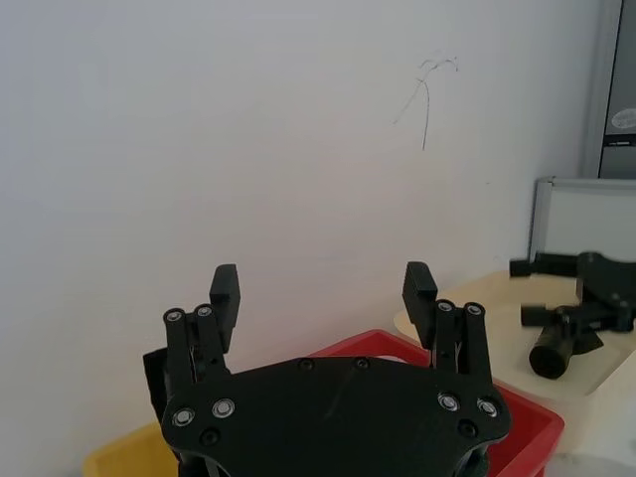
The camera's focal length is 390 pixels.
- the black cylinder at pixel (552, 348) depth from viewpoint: 516 mm
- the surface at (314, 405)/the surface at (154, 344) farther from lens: the surface at (154, 344)
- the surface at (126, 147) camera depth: 381 mm
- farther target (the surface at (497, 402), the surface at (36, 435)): the surface at (36, 435)
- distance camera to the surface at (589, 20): 942 mm
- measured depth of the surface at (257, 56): 449 mm
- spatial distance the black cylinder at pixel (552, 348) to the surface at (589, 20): 875 mm
